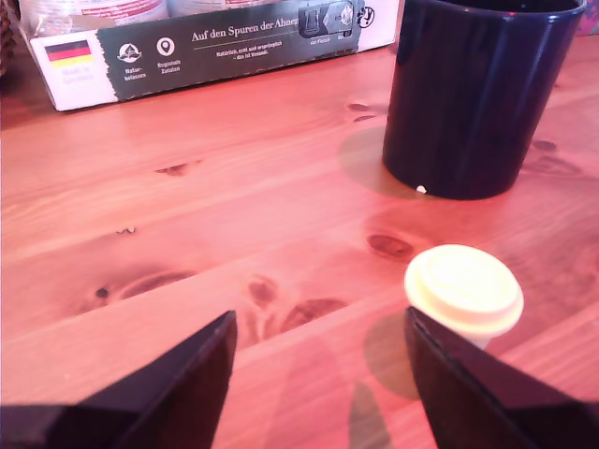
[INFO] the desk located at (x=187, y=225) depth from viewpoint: 22.1 cm
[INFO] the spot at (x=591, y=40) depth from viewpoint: 44.0 cm
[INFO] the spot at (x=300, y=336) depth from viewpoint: 17.2 cm
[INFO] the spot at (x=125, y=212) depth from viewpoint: 22.9 cm
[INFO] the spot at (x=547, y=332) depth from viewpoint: 17.4 cm
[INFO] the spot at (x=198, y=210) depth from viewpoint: 23.1 cm
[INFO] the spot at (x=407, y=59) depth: 21.6 cm
